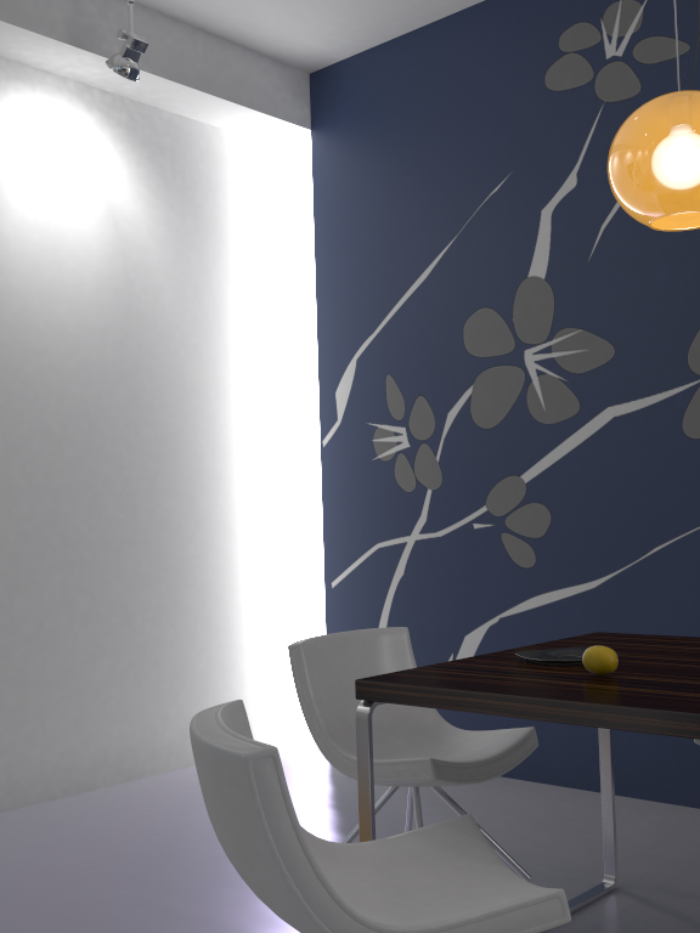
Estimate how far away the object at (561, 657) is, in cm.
276.6
